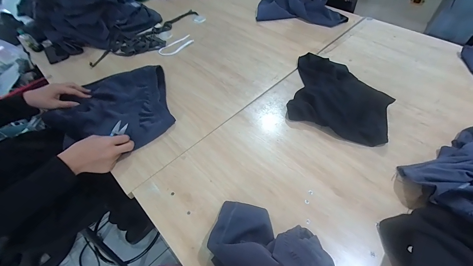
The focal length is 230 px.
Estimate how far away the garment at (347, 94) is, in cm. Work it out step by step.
Edge pixels: (287, 103), (387, 138)
Actual span ≈ 33.5 cm
Span in the image = √((387 − 287)² + (138 − 103)²) = 106 px
Depth = focal length × actual span ÷ span in the image = 230 × 33.5 ÷ 106 = 72.7 cm
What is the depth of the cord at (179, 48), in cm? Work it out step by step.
Edge pixels: (158, 52), (190, 35)
Actual span ≈ 15.7 cm
Span in the image = √((190 − 158)² + (52 − 35)²) = 36 px
Depth = focal length × actual span ÷ span in the image = 230 × 15.7 ÷ 36 = 100.3 cm
